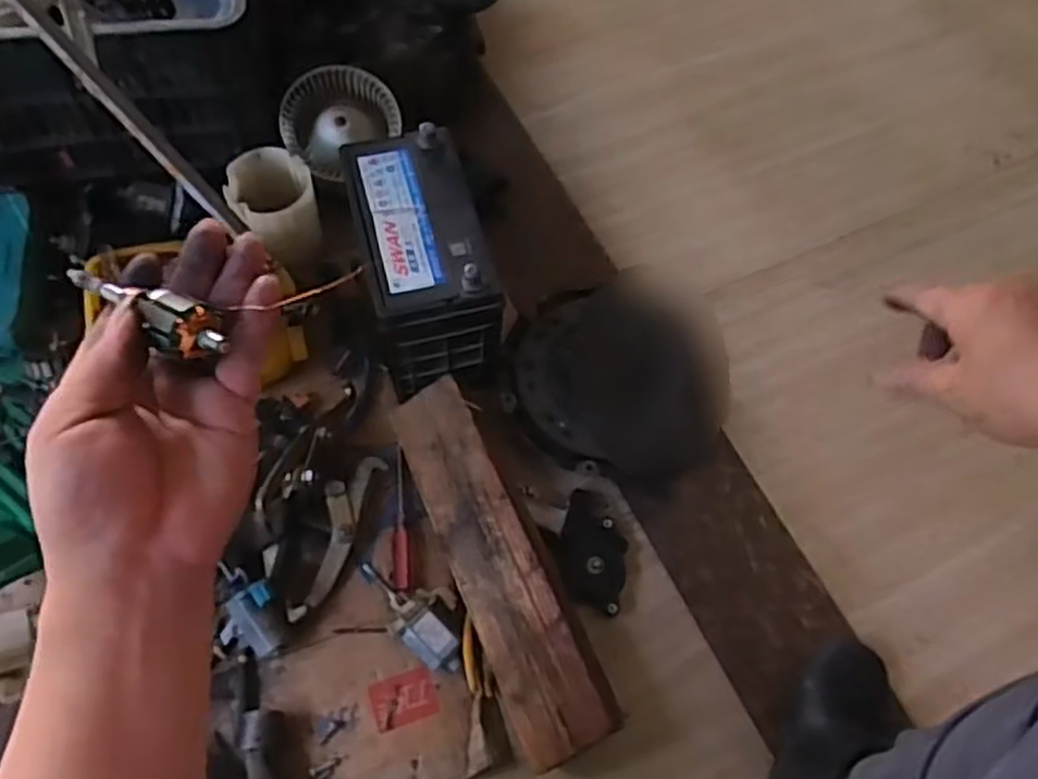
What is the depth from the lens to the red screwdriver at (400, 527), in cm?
81.3
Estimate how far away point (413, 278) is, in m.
0.788
